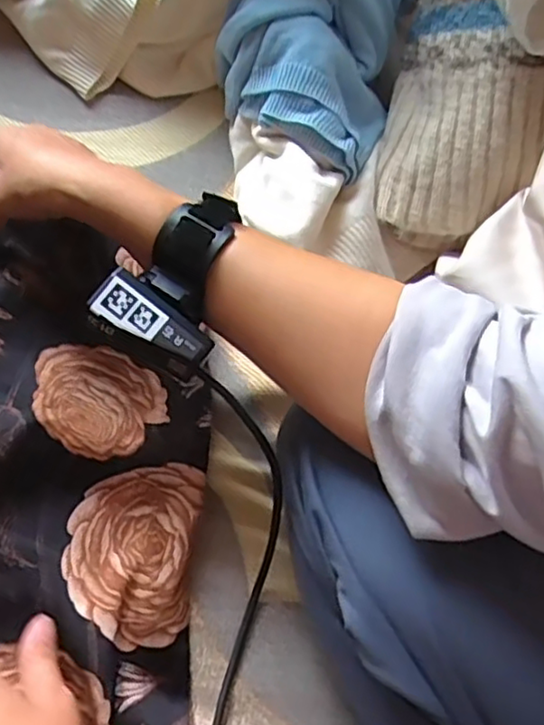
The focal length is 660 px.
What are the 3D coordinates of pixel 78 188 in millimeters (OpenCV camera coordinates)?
(-111, -100, 363)

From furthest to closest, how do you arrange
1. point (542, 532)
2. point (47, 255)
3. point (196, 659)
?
1. point (47, 255)
2. point (196, 659)
3. point (542, 532)

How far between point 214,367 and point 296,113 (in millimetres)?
185

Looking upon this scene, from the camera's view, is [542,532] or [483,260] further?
[483,260]

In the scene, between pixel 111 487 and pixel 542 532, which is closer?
pixel 542 532

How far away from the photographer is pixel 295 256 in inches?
14.10

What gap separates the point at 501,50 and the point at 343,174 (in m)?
0.12

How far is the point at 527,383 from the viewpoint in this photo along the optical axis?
0.28m

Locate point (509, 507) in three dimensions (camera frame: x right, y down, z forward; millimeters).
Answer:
(99, 60, 298)

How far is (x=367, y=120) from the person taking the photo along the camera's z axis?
48.3cm

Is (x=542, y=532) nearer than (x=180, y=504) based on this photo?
Yes

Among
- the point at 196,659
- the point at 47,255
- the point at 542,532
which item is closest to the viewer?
the point at 542,532

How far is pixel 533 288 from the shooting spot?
42.0 cm

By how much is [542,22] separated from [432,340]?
0.21 meters

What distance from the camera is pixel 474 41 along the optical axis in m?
0.42

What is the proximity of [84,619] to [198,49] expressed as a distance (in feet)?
1.40

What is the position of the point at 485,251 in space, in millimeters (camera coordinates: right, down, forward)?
(135, -72, 428)

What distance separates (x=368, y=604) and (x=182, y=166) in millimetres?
338

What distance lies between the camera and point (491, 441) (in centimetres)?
28.7

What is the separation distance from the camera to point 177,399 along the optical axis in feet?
1.45

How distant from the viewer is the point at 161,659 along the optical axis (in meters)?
0.40

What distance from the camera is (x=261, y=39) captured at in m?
0.45

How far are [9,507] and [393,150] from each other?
35.3cm
